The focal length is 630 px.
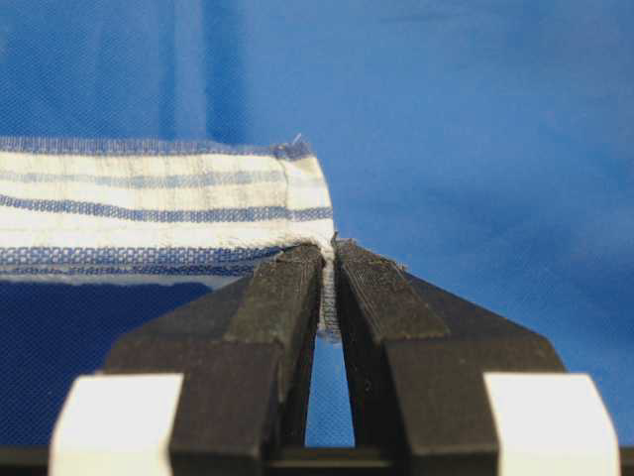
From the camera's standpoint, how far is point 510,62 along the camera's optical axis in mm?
301

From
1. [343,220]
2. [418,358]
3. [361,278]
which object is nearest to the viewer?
[418,358]

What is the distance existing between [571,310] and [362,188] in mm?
101

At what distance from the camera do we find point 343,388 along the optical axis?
23.3cm

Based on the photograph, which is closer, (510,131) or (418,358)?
(418,358)

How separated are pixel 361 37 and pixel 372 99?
0.033 metres

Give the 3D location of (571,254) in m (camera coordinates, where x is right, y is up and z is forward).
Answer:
(0.115, -0.009, 0.272)

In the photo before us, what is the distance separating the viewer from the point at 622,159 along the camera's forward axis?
29.3 cm

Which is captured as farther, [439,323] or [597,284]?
[597,284]

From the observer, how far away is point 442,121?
0.284m

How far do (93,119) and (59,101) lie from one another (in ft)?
0.052

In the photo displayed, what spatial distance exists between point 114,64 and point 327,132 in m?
0.095

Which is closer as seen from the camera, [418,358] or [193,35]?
[418,358]

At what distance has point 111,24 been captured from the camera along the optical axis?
0.274 m

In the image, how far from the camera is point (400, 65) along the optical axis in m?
0.290

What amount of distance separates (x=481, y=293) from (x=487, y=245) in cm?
2.1

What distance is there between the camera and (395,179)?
271mm

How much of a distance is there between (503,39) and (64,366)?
24.4 cm

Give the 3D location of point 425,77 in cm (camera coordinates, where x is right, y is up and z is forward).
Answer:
(5.5, 7.2, 29.0)

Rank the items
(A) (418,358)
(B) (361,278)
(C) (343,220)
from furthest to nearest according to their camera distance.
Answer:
(C) (343,220) → (B) (361,278) → (A) (418,358)

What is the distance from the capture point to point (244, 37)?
282mm

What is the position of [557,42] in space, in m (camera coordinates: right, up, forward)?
(0.124, 0.095, 0.309)

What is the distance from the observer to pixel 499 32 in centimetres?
30.6
